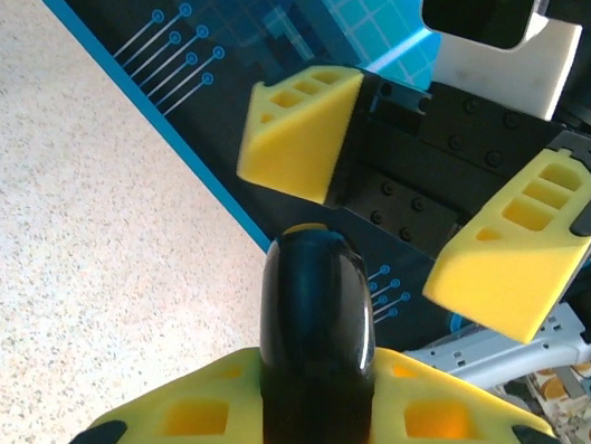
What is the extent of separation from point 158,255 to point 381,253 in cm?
41.4

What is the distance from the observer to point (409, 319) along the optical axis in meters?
0.832

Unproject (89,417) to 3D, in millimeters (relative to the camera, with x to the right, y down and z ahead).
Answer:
(-153, 146, 329)

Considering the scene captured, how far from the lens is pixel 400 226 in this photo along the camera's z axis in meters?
0.193

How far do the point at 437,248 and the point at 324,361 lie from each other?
131 mm

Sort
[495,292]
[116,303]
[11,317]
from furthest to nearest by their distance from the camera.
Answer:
[116,303] → [11,317] → [495,292]

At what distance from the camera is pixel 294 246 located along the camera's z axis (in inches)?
3.08

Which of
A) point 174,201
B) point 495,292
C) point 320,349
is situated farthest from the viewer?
point 174,201

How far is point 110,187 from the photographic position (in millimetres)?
488

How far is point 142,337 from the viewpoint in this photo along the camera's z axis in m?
0.414

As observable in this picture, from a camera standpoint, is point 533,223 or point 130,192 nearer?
point 533,223

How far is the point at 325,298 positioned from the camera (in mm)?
71

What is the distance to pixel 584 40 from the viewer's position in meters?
0.196

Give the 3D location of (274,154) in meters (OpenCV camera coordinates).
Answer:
(-0.007, -0.023, 0.149)

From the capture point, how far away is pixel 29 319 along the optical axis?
33.3 cm

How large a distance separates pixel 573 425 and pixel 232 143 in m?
3.882

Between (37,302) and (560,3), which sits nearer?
(560,3)

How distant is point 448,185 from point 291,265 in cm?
12.3

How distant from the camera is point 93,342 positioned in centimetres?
36.7

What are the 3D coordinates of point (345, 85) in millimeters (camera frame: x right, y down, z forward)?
(19, -51, 161)

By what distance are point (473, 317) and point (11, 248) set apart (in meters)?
0.364

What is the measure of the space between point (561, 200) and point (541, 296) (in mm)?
29

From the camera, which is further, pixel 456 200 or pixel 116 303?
pixel 116 303
